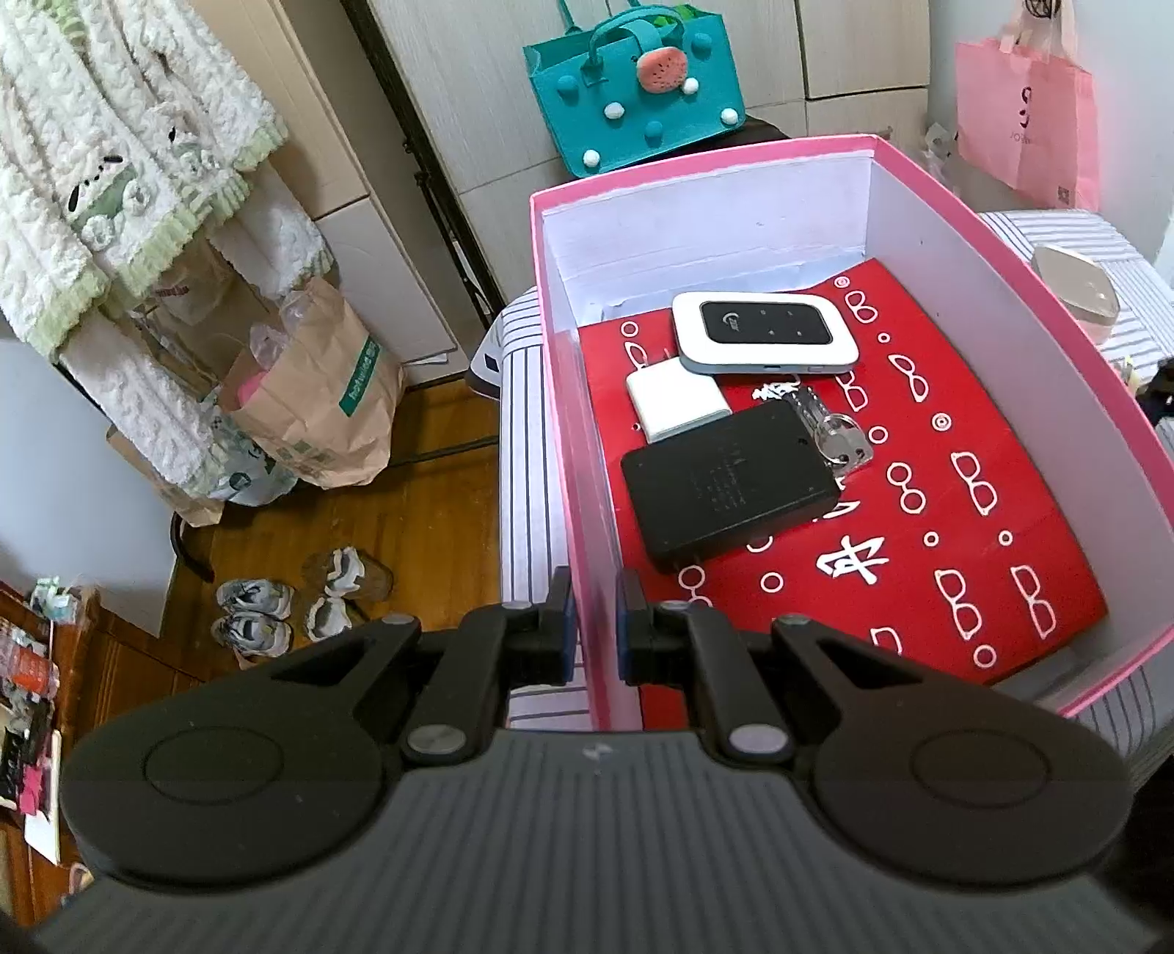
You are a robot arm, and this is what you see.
<question>Give me the width of the white charger at x=674, y=398, please.
A. 1.5 centimeters B. 7.3 centimeters C. 4.3 centimeters D. 2.5 centimeters</question>
<answer>C.</answer>
<question>If you measured straight from the pink box at x=768, y=216 to the white charger at x=674, y=398 with a ruler, what would you get?
A. 13.1 centimeters B. 25.8 centimeters C. 51.0 centimeters</question>
<answer>A.</answer>
